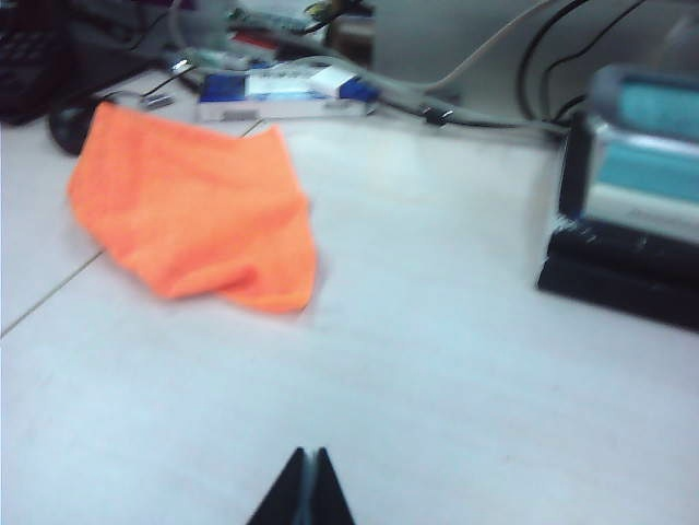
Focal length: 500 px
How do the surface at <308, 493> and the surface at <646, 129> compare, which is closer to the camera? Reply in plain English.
That would be the surface at <308, 493>.
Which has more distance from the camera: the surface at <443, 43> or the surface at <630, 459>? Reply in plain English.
That's the surface at <443, 43>.
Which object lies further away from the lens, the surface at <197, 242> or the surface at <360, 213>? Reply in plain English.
The surface at <360, 213> lies farther out.
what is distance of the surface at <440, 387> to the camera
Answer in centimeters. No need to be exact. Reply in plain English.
I'd say 30 centimeters.
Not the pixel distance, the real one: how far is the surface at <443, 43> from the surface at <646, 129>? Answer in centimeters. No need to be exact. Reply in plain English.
I'd say 28 centimeters.
